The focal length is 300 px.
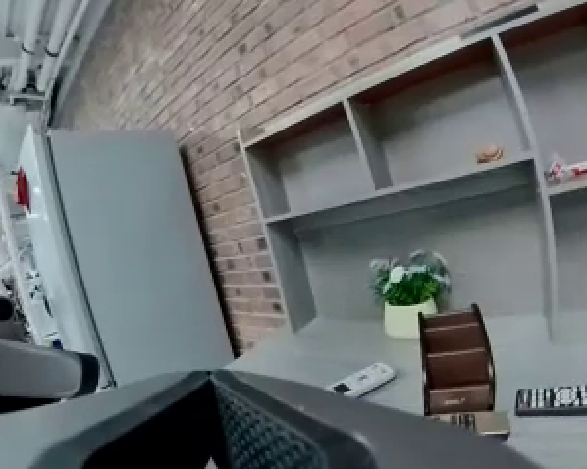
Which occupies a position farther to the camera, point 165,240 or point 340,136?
point 165,240

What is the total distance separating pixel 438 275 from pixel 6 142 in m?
3.83

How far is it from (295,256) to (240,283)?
1.175 ft

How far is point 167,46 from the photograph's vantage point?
107.9 centimetres

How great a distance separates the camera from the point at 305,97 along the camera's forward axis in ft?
2.69

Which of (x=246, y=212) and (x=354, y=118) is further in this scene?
(x=246, y=212)

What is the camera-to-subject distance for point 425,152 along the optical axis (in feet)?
2.22

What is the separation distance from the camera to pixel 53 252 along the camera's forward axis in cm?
70.1

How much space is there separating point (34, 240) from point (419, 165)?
1.29 metres

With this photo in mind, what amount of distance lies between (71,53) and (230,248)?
214.4 cm

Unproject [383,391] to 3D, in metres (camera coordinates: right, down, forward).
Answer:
(0.172, 0.278, 0.514)

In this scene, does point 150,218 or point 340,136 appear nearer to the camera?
point 340,136

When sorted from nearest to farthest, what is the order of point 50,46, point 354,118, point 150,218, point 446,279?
point 354,118 → point 446,279 → point 150,218 → point 50,46

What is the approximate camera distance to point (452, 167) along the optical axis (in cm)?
65.4

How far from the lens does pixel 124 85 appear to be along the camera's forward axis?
4.399 ft

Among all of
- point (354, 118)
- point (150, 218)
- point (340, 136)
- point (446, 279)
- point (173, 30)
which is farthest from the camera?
point (173, 30)

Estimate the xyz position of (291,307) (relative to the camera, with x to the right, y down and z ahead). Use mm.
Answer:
(-2, 206, 847)

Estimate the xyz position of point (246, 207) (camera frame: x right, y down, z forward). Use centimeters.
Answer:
(-16.5, -9.8, 104.8)

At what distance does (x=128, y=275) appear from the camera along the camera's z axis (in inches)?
33.56

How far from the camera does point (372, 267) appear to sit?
764 millimetres

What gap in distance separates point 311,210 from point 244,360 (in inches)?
16.40

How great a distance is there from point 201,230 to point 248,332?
0.48 metres

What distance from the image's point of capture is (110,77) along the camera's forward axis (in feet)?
4.64
